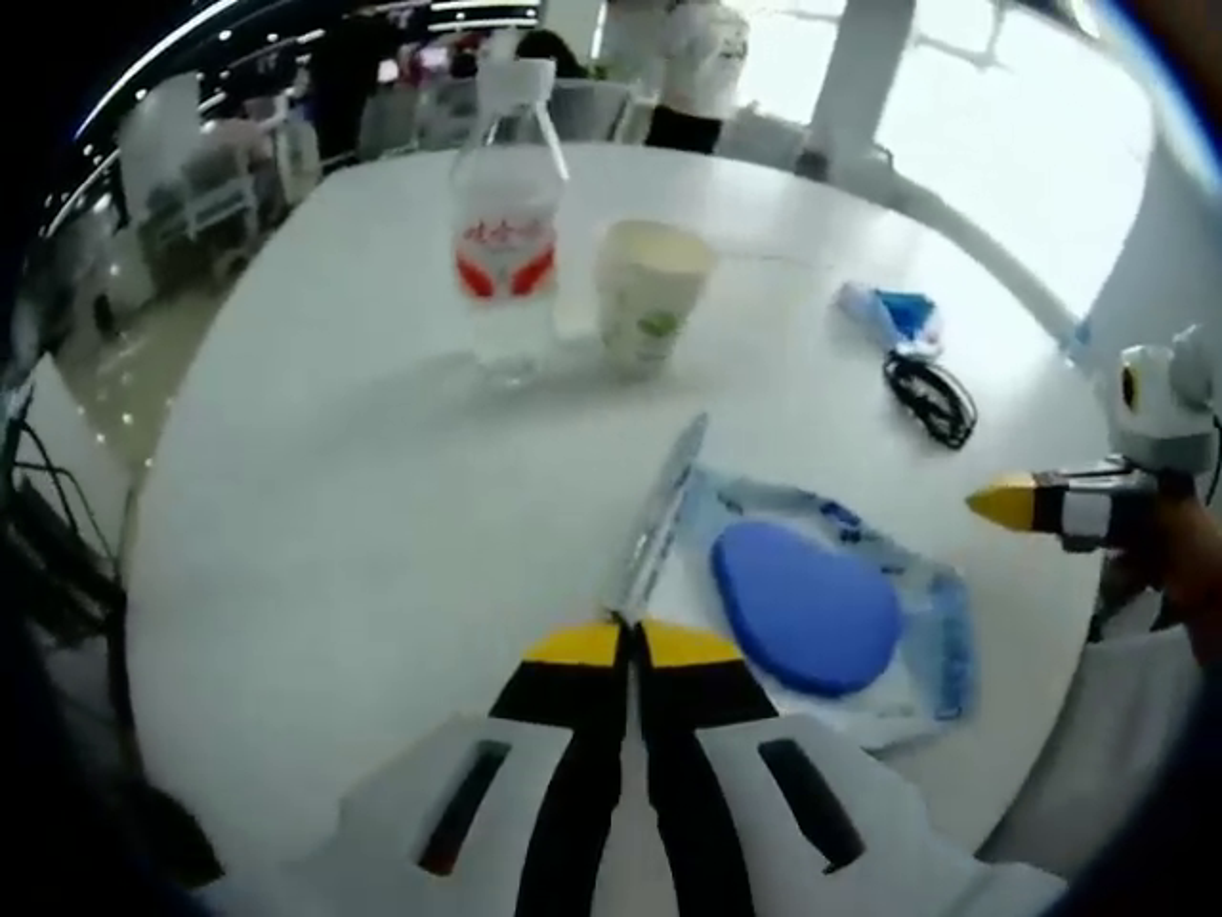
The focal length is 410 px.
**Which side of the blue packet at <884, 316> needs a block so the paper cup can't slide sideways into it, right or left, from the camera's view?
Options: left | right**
left

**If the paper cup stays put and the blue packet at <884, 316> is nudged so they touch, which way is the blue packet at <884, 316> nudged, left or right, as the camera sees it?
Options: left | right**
left

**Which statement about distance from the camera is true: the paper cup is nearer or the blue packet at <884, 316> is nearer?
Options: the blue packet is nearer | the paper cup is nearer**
the paper cup is nearer

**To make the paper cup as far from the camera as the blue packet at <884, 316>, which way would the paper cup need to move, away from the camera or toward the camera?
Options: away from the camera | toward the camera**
away from the camera

